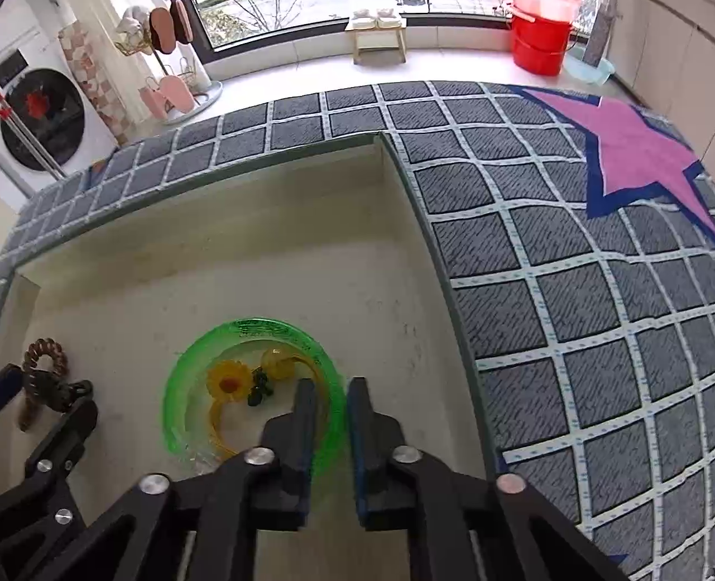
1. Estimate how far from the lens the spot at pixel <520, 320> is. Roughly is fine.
approx. 139 mm
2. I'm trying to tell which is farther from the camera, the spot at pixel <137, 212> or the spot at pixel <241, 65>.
the spot at pixel <241, 65>
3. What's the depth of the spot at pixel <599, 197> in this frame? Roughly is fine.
approx. 167 mm
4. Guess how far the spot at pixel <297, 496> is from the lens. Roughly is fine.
approx. 61 mm
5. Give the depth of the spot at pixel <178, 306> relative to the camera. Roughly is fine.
approx. 160 mm
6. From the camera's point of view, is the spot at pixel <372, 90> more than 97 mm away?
yes
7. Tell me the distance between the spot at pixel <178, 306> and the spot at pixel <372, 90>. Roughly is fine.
approx. 213 mm
